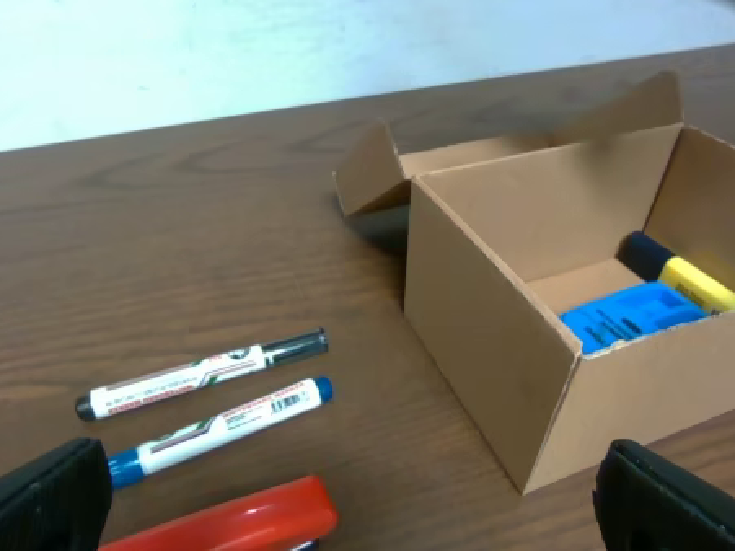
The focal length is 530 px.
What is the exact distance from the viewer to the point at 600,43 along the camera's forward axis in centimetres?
70.5

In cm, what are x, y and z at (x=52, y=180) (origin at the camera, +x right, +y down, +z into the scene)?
(-29.0, -8.8, 47.6)

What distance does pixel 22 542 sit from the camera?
70 millimetres

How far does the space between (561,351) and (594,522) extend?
4.07 inches

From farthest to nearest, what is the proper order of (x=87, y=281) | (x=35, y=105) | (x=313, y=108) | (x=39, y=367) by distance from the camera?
(x=313, y=108) > (x=35, y=105) > (x=87, y=281) > (x=39, y=367)

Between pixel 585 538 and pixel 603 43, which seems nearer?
pixel 585 538

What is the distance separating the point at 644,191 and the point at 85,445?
369 mm

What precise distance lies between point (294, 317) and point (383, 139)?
0.124m

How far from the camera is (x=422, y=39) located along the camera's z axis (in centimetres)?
61.3

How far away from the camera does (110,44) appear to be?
500mm

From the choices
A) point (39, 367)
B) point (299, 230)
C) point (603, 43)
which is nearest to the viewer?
point (39, 367)

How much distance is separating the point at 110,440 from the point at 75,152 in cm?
36.1

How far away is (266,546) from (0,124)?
509mm

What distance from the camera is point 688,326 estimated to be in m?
0.197

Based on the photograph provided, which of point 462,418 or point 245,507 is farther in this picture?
point 462,418

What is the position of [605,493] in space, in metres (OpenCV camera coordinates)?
(0.042, 0.039, 0.095)

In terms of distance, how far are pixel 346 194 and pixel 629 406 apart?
0.222 meters

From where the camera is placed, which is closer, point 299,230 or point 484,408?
point 484,408

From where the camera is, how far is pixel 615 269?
0.381m

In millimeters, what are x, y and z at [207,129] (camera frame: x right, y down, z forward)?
(-170, -155, 558)

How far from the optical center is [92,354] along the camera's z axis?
1.028 feet

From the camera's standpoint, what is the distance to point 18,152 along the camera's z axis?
0.519 metres

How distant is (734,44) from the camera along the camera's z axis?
0.788m
